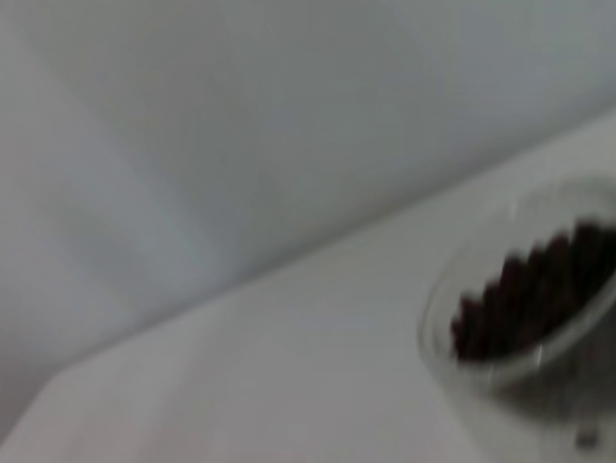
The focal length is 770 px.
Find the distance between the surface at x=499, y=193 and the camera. 0.481 m
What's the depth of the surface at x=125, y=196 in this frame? 0.699 m
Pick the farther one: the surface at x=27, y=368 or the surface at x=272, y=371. the surface at x=27, y=368
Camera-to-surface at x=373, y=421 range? 0.409 m
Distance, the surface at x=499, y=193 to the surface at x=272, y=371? 0.195 m
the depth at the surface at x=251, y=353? 0.584 m
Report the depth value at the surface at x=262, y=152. 0.605 m
